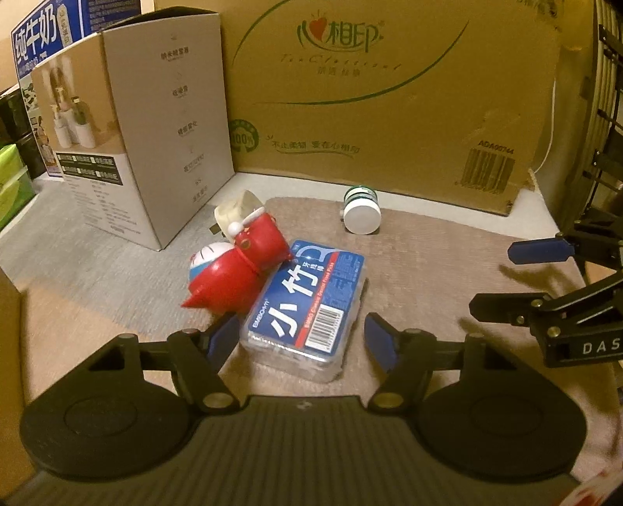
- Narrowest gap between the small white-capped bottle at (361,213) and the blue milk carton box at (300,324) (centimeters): 5.1
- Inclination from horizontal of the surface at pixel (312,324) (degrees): 3
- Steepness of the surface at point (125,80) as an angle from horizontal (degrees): 90
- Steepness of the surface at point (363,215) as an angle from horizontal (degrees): 86
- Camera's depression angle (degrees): 46
